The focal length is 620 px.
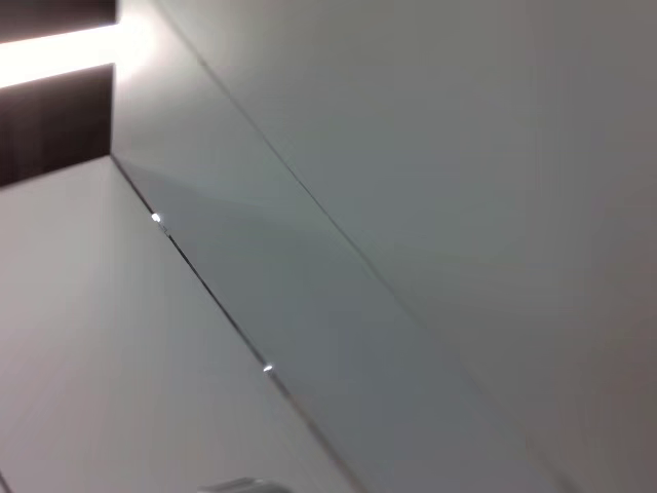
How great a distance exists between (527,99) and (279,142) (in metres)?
0.354

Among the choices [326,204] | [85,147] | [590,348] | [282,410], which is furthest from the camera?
[85,147]

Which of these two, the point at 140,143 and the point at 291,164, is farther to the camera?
the point at 140,143

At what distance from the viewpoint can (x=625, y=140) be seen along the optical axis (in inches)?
17.42

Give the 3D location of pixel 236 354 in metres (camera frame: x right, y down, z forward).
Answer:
(-0.165, 0.178, 1.039)

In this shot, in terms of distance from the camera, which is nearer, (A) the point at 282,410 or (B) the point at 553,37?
(B) the point at 553,37

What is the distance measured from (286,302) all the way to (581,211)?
49.7 cm

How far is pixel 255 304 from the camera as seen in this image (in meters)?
0.973

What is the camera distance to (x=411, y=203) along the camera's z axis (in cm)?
62.7

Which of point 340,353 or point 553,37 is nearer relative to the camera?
point 553,37

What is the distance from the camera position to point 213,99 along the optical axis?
2.812 feet

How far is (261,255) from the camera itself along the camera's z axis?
90.1 centimetres

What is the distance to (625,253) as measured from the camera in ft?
1.545

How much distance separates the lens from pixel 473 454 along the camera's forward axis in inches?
27.53

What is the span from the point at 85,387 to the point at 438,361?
56.1cm

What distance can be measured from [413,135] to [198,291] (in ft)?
2.020

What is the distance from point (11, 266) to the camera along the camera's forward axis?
1023 millimetres

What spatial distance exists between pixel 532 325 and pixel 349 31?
0.330 meters

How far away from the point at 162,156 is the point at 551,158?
72.4 centimetres

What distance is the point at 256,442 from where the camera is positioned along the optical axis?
962 mm

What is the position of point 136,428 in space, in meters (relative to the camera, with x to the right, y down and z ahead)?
(-0.295, 0.267, 0.927)

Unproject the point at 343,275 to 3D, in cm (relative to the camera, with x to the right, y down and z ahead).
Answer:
(1.0, 3.4, 76.2)

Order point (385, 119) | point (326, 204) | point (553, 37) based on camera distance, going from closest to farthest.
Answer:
1. point (553, 37)
2. point (385, 119)
3. point (326, 204)
